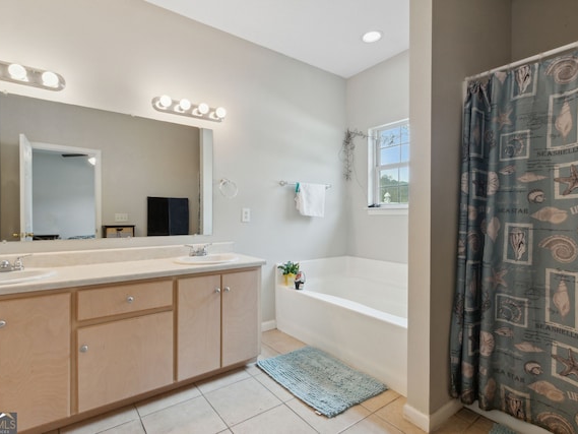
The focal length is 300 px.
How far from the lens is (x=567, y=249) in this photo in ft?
4.67

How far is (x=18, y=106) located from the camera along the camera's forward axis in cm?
179

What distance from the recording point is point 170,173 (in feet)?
7.70

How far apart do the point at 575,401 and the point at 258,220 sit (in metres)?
2.27

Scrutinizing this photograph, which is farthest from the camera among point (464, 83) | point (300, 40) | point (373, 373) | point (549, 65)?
point (300, 40)

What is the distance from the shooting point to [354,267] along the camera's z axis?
3450 millimetres

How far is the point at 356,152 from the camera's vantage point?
345 centimetres

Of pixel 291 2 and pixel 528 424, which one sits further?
pixel 291 2

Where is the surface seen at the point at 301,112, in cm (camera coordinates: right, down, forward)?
(12, -108, 312)

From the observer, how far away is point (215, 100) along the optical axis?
257 cm

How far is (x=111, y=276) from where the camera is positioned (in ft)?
5.26

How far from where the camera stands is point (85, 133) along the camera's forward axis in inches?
78.9

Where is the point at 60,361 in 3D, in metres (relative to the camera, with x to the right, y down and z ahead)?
(-1.15, 0.72, 1.47)

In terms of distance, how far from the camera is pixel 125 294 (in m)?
1.66

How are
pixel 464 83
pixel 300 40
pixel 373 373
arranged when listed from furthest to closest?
pixel 300 40 → pixel 373 373 → pixel 464 83

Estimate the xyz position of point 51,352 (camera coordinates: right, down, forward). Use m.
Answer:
(-1.18, 0.67, 1.45)

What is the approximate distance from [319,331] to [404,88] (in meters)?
2.39

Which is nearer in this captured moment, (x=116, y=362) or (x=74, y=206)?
(x=116, y=362)

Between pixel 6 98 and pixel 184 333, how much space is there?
180 centimetres

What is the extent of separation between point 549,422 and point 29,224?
3.01m

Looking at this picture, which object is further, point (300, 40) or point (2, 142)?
point (300, 40)

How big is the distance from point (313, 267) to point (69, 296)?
2.21 m

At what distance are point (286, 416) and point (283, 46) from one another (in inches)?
116
